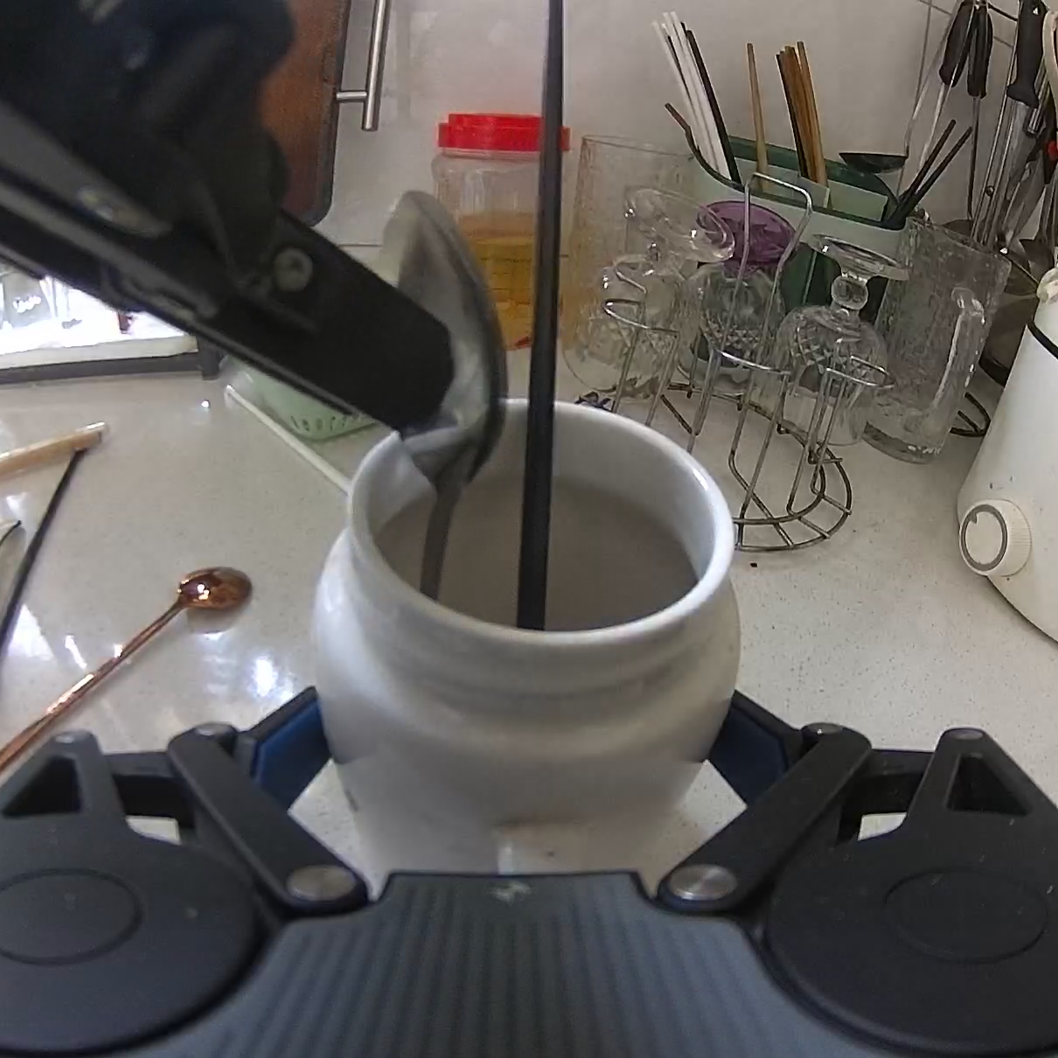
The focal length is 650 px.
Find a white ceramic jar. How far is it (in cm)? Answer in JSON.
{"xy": [486, 748], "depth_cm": 8.5}
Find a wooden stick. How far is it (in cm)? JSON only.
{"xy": [758, 120], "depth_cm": 37.1}
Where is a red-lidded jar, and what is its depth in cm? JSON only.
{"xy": [486, 163], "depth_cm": 37.3}
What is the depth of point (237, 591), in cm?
25.1
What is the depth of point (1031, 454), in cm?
24.9
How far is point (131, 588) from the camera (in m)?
0.248
